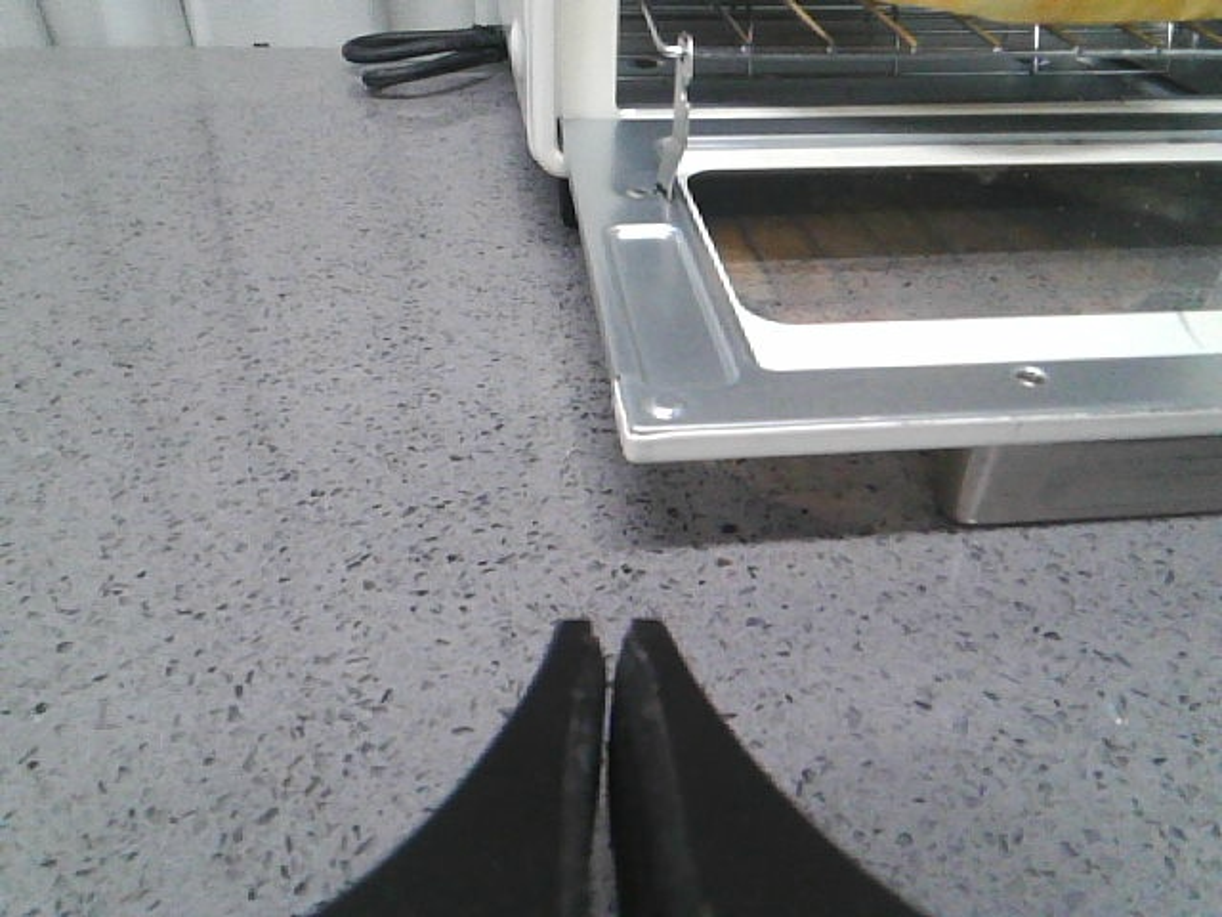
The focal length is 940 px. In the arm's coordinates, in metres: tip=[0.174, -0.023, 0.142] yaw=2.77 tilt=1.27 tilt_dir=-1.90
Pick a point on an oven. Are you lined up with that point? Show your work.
Oven: at (812, 306)
Where the gripper would land if lowered straight down: (628, 860)
Gap right in the picture ≈ 0.057 m
Gap up in the picture ≈ 0.173 m
Picture right, in the arm's axes = (cos(yaw), sin(yaw)) = (cos(2.77), sin(2.77)) = (-0.932, 0.363)
Picture up, in the arm's axes = (-sin(yaw), cos(yaw)) = (-0.363, -0.932)
Move = gap right · picture right + gap up · picture up = 0.057 · (-0.932, 0.363) + 0.173 · (-0.363, -0.932) = (-0.116, -0.141) m
New position = tip + move = (0.174, -0.023) + (-0.116, -0.141) = (0.058, -0.164) m
Distance to move = √((-0.116)² + (-0.141)²) = 0.183 m
Lined up (within 0.02 m)? 0.183 ≥ 0.02, so no
